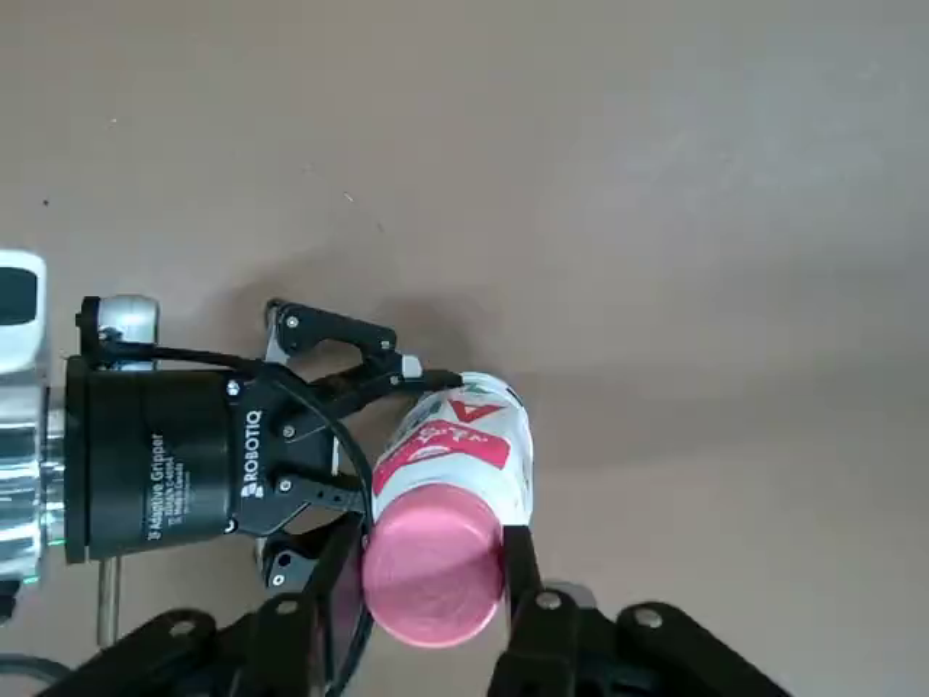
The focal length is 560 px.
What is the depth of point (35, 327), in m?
0.213
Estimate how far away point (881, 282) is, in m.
0.320
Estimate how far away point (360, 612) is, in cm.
14.0
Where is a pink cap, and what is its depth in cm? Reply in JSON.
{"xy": [430, 572], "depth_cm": 13.8}
